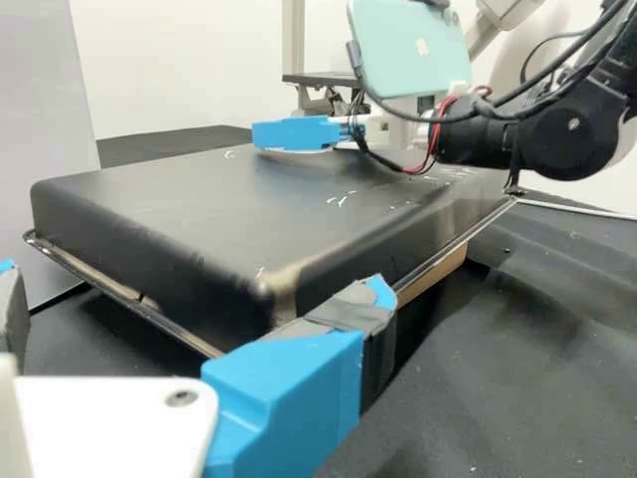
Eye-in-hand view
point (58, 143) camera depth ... 37.4 cm
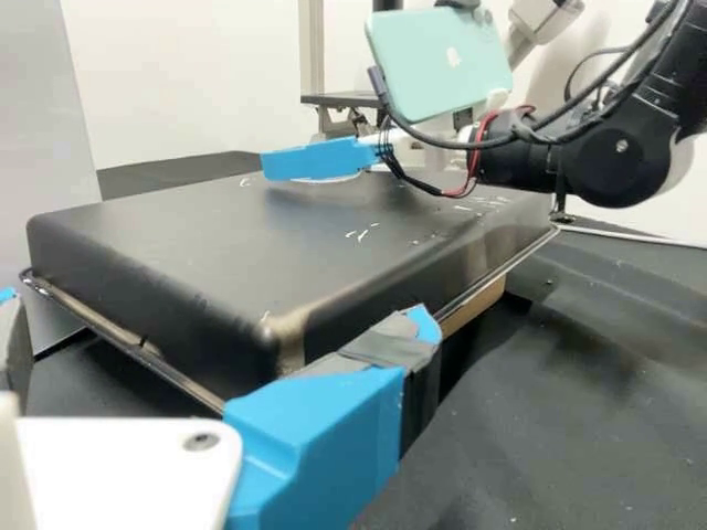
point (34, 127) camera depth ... 36.1 cm
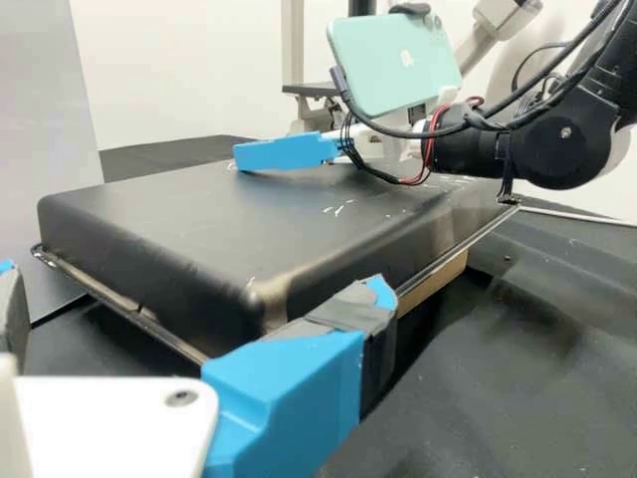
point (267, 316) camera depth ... 20.6 cm
